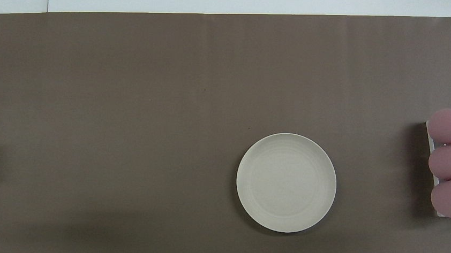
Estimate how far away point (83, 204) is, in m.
0.849
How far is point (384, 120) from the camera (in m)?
0.873
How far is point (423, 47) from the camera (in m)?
0.890
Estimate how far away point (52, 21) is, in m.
0.891
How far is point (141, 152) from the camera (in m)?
0.862
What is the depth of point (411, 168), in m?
0.851
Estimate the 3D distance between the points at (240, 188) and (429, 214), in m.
0.440
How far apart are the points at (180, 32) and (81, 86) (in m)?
0.272
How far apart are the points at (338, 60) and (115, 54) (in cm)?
54.1
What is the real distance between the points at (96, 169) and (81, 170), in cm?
3.5
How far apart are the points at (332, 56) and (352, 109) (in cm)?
13.7
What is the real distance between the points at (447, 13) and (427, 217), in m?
0.506
